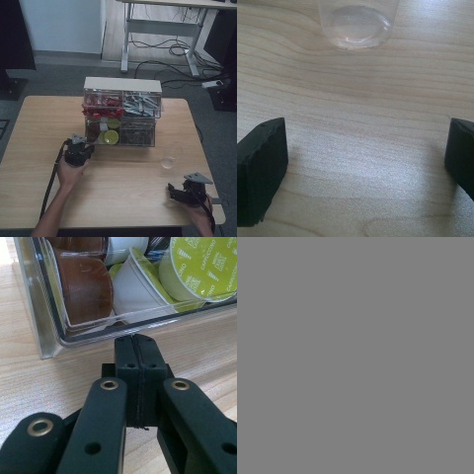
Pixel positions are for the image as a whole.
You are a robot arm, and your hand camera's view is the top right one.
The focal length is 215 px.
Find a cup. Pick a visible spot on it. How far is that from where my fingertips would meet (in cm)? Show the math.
Where the fingertips would meet: at (365, 134), depth ≈ 11.2 cm
Cup: at (358, 23), depth ≈ 15.3 cm
Ahead = object depth − fingertip depth = 15.3 − 11.2 = 4.1 cm
Right of the fingertips ≈ -0.1 cm
Down from the fingertips ≈ -7.7 cm
Distance = √(ahead² + right² + down²) = √(4.1² + (-0.1)² + (-7.7)²) = 8.7 cm
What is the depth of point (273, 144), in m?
0.077
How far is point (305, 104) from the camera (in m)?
0.122
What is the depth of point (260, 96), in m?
0.125
